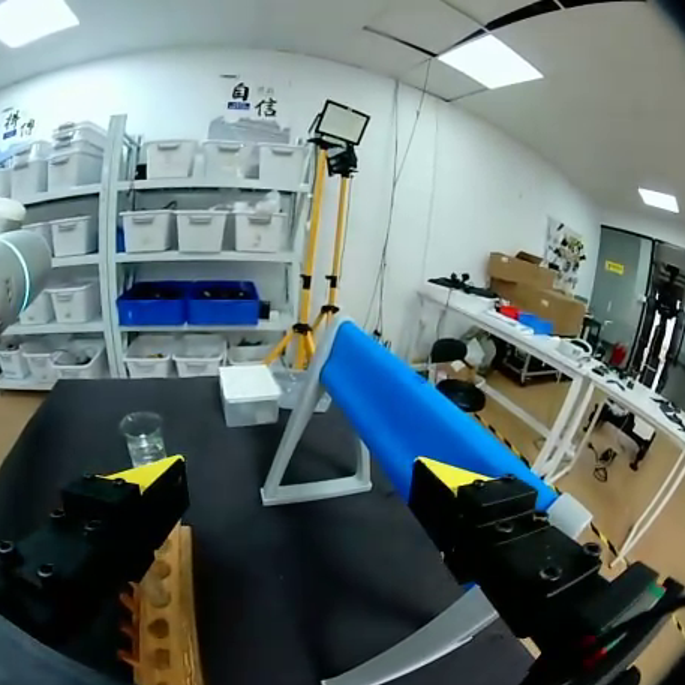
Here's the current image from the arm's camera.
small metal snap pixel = Not found
